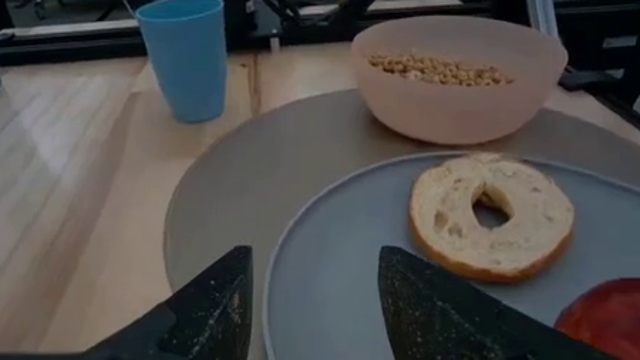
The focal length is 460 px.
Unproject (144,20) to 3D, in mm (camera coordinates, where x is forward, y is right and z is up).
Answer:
(381, -149, 135)

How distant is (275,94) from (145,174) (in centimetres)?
17.8

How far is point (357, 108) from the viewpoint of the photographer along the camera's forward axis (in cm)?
45.8

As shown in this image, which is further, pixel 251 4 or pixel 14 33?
pixel 14 33

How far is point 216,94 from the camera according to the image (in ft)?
1.434

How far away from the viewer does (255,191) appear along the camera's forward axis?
0.347 metres

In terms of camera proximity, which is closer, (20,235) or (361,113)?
(20,235)

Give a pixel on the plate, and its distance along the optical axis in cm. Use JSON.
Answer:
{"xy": [364, 286], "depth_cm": 26.1}

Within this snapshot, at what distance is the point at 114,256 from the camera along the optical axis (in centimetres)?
28.9

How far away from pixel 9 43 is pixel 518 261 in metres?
0.684

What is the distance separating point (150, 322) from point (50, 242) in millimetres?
286

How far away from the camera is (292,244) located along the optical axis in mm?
280

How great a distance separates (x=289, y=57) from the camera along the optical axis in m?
0.580

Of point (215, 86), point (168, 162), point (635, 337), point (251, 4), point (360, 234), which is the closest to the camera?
point (635, 337)

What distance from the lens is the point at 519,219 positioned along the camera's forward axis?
0.287m

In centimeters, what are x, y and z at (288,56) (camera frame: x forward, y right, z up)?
(58.5, -4.2, 15.6)

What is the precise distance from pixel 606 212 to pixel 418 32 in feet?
0.839

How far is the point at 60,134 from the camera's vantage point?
1.407 feet
